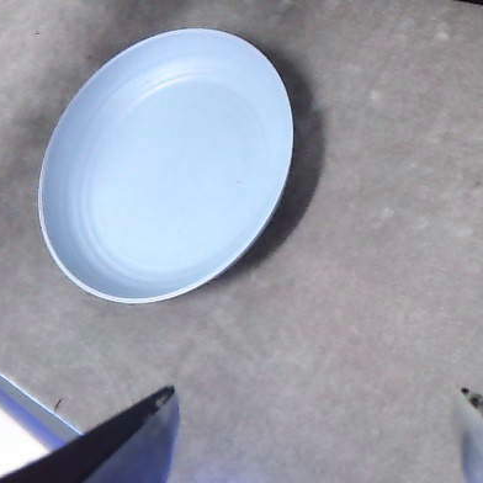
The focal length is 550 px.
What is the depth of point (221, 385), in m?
0.35
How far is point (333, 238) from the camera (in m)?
0.35
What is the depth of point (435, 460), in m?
0.30
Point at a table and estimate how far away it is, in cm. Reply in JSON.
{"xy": [463, 271], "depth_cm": 31.7}
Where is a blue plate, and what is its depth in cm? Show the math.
Pixel: (168, 160)
Edge pixels: (68, 276), (264, 55)
Size in pixels = sqrt((264 - 68)^2 + (276 - 55)^2) = 295 px
Actual size ≈ 19.8 cm
Depth = focal length * actual size / size in pixels = 550 * 19.8 / 295 = 36.9 cm
